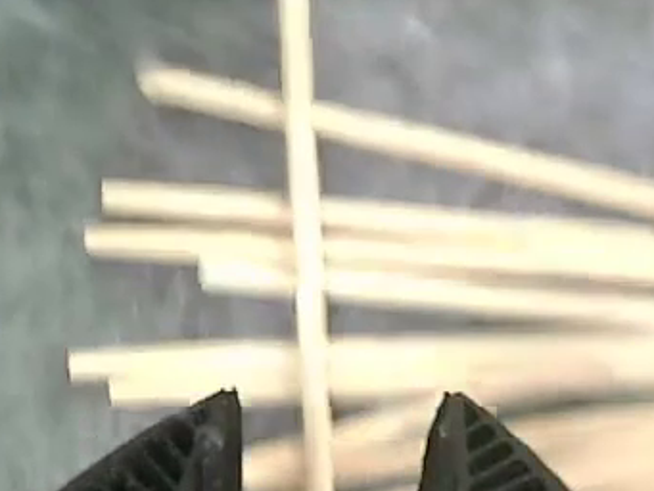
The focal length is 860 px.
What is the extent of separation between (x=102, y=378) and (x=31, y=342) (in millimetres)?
16

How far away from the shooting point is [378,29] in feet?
0.603

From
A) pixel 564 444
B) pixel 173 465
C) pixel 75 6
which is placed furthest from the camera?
pixel 564 444

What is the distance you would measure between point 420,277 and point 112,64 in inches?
3.07

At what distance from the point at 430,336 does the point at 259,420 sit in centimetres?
4.2

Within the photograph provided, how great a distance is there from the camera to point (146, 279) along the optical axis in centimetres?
17.7

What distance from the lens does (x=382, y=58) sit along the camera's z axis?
18.4cm

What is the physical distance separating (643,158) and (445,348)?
6.3 cm

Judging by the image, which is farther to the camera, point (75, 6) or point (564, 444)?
point (564, 444)

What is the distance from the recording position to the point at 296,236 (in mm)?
180

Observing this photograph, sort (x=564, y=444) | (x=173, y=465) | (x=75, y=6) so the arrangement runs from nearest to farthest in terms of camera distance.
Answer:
1. (x=173, y=465)
2. (x=75, y=6)
3. (x=564, y=444)

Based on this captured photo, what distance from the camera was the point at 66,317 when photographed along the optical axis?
0.174 meters

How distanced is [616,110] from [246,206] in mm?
87

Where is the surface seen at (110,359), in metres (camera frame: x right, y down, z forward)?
(-0.045, 0.023, 0.176)

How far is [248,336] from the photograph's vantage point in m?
0.183

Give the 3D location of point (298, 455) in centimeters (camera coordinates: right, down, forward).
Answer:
(-0.6, 4.5, 18.5)

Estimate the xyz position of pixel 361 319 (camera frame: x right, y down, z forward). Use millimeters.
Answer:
(8, 16, 188)

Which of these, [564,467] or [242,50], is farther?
[564,467]

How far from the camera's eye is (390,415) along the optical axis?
0.623ft

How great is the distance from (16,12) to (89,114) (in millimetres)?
23

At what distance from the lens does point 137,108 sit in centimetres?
17.4

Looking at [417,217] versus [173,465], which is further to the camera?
[417,217]

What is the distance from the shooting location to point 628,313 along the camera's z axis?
0.656 feet
